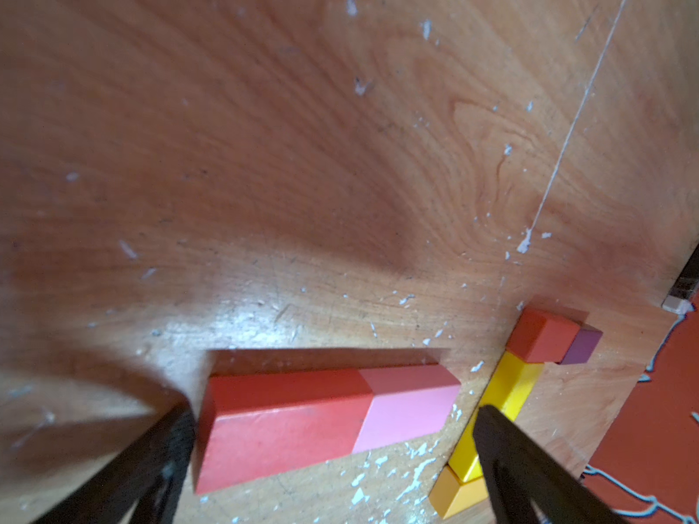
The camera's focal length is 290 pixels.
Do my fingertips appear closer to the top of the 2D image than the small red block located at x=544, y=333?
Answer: No.
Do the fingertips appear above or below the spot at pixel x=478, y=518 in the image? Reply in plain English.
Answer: In the image, the fingertips are above the spot at pixel x=478, y=518.
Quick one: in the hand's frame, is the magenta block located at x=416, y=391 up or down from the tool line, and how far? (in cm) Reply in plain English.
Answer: For the arm to point straight at the magenta block located at x=416, y=391, its up/down shift in gripper coordinates is 2cm down.
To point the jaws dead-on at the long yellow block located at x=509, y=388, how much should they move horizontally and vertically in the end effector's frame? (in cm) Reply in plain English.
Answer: Aligning the claw with the long yellow block located at x=509, y=388 in the gripper frame takes 12cm right and 7cm down.
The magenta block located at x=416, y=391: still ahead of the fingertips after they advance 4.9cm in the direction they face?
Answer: no
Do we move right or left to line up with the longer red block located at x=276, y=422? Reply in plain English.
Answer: Compared with the jaws, the longer red block located at x=276, y=422 is off to the left.
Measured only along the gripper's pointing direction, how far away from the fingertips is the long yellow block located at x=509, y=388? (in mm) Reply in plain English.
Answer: The fingertips would draw even with the long yellow block located at x=509, y=388 after a forward move of 69mm.
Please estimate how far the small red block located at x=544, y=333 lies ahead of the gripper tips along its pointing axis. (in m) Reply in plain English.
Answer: Counting only the direction the gripper points, the small red block located at x=544, y=333 is ahead of the jaw tips by 0.08m.
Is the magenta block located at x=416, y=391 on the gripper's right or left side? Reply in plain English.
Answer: Relative to my fingers, the magenta block located at x=416, y=391 is on my right.
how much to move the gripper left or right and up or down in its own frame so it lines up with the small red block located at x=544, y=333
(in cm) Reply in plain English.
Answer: The in-plane displacement from the gripper axis to the small red block located at x=544, y=333 amounts to 13cm right and 3cm down.
